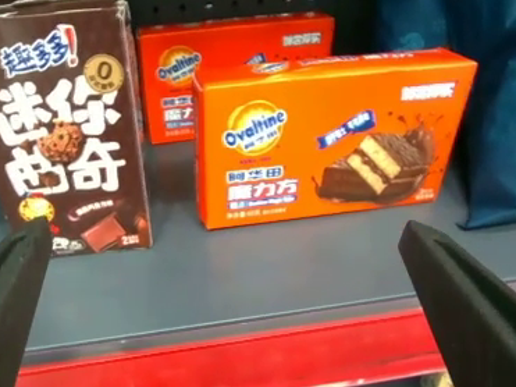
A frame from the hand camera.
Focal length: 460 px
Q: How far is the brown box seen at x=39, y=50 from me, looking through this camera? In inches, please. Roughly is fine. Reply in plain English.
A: From where the picture was taken, the brown box seen at x=39, y=50 is about 9 inches away.
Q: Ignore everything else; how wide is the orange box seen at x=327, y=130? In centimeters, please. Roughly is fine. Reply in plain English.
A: The estimated width of the orange box seen at x=327, y=130 is 10 centimeters.
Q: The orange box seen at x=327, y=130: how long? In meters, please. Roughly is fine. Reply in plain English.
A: The true length of the orange box seen at x=327, y=130, not its pixel size, is 0.17 meters.
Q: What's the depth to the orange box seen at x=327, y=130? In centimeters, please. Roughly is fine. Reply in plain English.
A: From the viewpoint of this photo, the orange box seen at x=327, y=130 is 28 centimeters away.
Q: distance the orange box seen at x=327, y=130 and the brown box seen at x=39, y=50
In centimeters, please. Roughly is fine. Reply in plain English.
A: The orange box seen at x=327, y=130 and the brown box seen at x=39, y=50 sit about 17 centimeters from each other.
